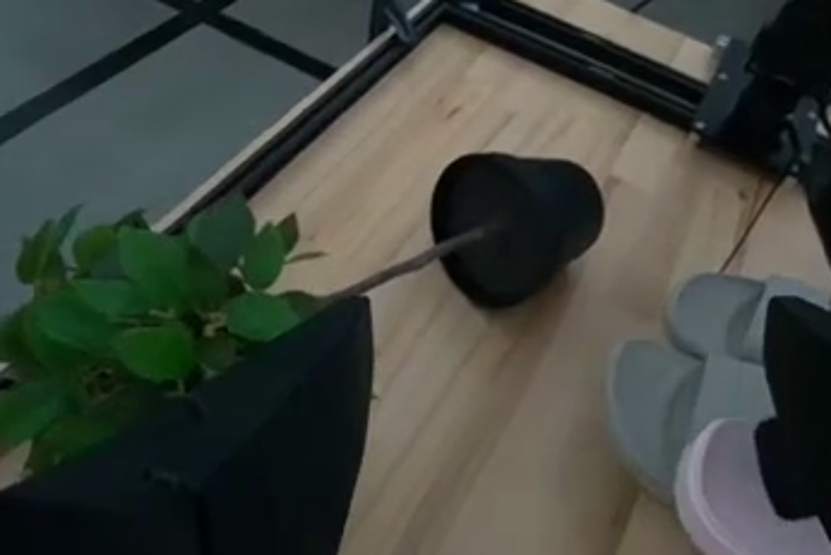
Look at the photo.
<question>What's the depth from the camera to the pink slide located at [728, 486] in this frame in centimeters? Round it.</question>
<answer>40 centimetres</answer>
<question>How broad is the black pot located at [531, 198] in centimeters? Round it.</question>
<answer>13 centimetres</answer>
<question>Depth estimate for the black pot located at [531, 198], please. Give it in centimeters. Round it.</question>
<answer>57 centimetres</answer>
